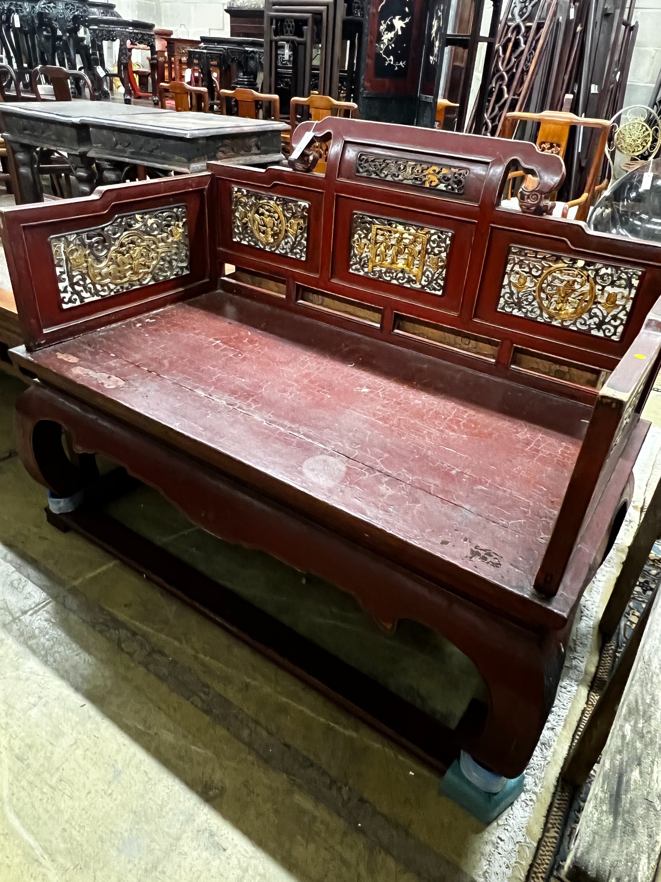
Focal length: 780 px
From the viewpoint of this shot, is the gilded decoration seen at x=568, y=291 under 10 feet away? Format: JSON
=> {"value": true}
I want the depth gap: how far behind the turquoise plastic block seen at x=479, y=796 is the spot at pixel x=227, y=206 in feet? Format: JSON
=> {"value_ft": 2.1}
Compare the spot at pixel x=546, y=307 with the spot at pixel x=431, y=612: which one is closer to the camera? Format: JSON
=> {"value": "spot at pixel x=431, y=612"}
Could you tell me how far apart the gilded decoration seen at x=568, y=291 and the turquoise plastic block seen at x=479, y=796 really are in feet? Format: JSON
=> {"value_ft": 3.4}
